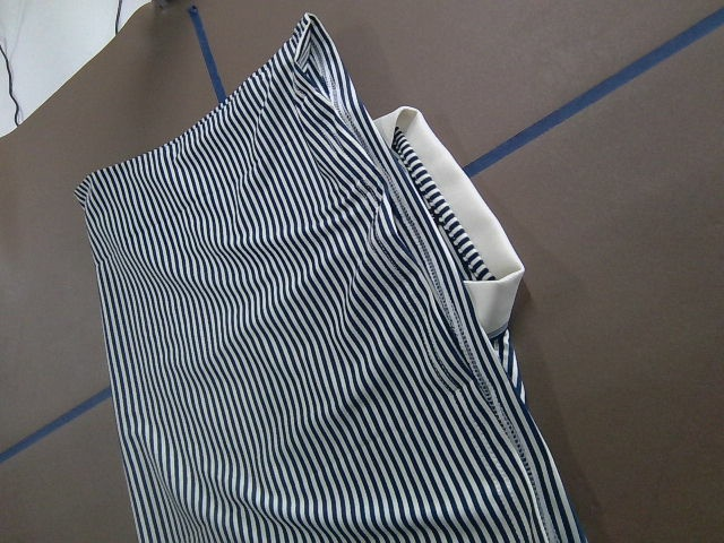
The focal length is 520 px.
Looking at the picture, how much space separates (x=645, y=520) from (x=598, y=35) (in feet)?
0.982

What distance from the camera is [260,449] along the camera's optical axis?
15.14 inches

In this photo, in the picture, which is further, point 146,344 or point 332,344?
point 146,344

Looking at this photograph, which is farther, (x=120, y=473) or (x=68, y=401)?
(x=68, y=401)

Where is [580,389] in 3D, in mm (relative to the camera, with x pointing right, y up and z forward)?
(126, -70, 303)

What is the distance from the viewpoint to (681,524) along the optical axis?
10.48 inches

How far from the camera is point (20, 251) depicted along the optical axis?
593mm

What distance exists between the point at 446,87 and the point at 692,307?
0.737ft

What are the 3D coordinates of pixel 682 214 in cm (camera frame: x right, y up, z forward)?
(18.4, 3.2, 30.2)

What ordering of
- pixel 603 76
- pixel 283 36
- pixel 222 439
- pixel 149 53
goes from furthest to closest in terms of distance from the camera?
pixel 149 53 > pixel 283 36 > pixel 222 439 > pixel 603 76

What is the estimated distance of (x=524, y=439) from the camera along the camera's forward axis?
30.2 centimetres

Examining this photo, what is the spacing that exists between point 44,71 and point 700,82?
0.963m

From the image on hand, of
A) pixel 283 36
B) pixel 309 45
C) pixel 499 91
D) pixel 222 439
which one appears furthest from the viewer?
pixel 283 36

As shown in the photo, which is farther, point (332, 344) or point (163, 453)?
point (163, 453)

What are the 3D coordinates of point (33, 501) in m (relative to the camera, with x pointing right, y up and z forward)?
(-0.306, -0.215, 0.483)

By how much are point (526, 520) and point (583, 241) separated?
0.546 feet

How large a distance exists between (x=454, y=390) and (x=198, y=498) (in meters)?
0.213

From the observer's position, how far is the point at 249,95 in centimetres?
46.5

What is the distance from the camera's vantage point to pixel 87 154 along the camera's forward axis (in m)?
0.582

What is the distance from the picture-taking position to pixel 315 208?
0.412 metres

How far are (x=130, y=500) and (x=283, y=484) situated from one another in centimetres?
15.5

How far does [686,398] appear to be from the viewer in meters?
0.279

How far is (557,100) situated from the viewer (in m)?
0.352
